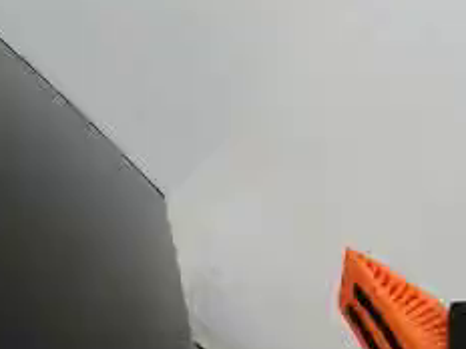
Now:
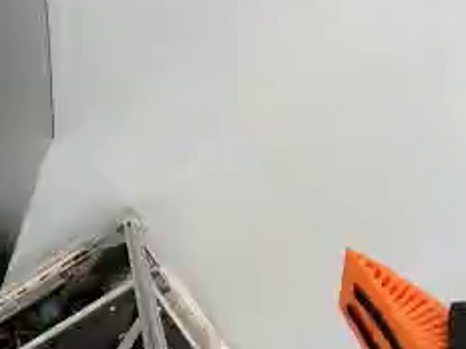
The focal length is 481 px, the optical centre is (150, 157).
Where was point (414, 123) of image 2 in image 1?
[434, 140]
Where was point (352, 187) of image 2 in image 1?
[389, 222]
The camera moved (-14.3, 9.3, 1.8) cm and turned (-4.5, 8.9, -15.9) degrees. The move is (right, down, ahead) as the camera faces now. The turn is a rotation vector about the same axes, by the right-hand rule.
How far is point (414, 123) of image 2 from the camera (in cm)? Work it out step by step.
Match in image 1: (434, 140)
Lens distortion: small
Corrected for the turn = (434, 140) rotated by (4.5, -8.9, 15.9) degrees = (341, 168)
Shift in x = 341 − 414 = -73 px
Pixels from centre = 341 − 150 = 191 px
Depth = (focal length × move right − pixels from centre × move ahead) ÷ shift = (481 × (-14.3) − 191 × 1.8) ÷ (-73) = (-6878.3 − 343.8) ÷ (-73) = -7222.1 ÷ (-73) = 98.9 cm
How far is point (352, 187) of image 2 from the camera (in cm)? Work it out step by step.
Match in image 1: (389, 222)
Lens distortion: small
Corrected for the turn = (389, 222) rotated by (4.5, -8.9, 15.9) degrees = (281, 230)
Shift in x = 281 − 352 = -71 px
Pixels from centre = 281 − 150 = 131 px
Depth = (focal length × move right − pixels from centre × move ahead) ÷ shift = (481 × (-14.3) − 131 × 1.8) ÷ (-71) = (-6878.3 − 235.8) ÷ (-71) = -7114.1 ÷ (-71) = 100.2 cm
